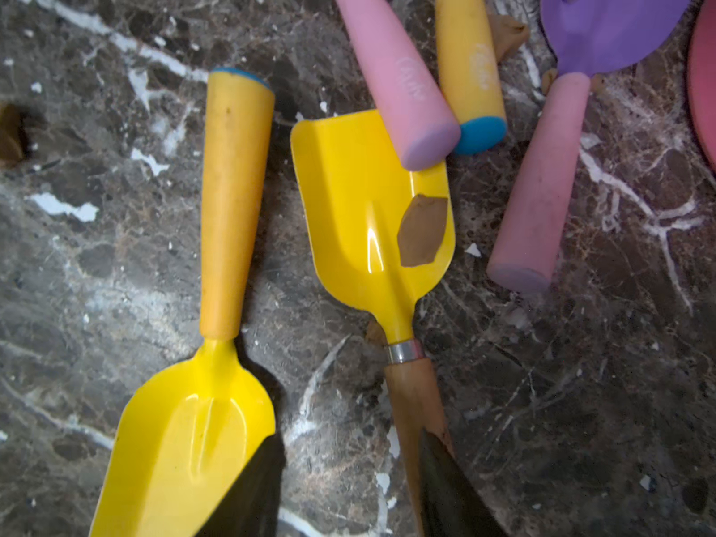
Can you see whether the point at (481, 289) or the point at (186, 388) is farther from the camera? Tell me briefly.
That would be the point at (481, 289).

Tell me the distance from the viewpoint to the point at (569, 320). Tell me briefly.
6.5 inches.

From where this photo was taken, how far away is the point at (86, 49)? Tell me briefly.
Approximately 5.6 inches.

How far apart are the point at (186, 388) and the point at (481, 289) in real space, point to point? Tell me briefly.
Roughly 6.0 inches.

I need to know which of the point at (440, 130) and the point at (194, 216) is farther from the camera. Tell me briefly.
That would be the point at (194, 216).

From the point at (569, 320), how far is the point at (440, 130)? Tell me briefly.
roughly 4.7 inches

